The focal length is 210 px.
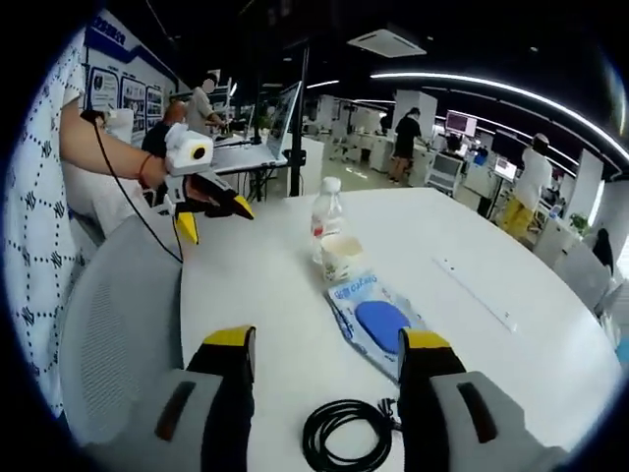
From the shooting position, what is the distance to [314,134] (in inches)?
196.12

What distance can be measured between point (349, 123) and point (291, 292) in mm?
5689

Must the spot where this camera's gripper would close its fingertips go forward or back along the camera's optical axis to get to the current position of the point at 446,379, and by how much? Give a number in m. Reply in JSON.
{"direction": "back", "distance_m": 0.074}

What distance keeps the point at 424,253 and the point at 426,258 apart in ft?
0.069

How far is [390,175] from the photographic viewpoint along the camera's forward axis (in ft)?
11.942

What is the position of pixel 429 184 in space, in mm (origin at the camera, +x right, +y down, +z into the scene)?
(1549, -801, 2697)

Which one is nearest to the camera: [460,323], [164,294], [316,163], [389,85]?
[164,294]

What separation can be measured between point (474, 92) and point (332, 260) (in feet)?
19.419

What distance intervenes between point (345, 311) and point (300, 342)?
9.2 centimetres

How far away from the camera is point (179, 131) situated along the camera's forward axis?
9.33 inches

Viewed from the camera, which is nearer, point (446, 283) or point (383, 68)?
point (446, 283)

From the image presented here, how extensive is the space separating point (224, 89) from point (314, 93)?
260.1cm

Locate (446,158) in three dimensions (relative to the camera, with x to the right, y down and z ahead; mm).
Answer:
(1681, -1103, 2344)

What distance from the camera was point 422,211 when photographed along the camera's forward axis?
2.440ft

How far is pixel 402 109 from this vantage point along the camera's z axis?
4523mm

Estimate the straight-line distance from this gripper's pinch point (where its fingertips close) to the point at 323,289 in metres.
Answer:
0.256

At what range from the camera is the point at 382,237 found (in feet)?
1.817

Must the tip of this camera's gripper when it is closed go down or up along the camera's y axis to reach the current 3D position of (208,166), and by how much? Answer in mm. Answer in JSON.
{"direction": "up", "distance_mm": 183}

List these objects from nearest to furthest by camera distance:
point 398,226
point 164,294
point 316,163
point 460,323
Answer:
point 164,294
point 460,323
point 398,226
point 316,163

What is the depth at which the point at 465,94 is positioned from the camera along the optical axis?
138.25 inches

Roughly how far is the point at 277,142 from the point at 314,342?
0.568 m

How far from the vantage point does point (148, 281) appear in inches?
10.03

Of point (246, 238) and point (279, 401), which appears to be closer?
point (279, 401)

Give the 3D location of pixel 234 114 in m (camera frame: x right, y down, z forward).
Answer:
(-2.171, -2.997, 3.998)

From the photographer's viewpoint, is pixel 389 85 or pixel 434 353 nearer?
pixel 434 353

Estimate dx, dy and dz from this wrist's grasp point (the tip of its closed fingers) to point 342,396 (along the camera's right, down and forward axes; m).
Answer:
(0.012, 0.153, 0.087)

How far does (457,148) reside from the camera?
88.36 inches
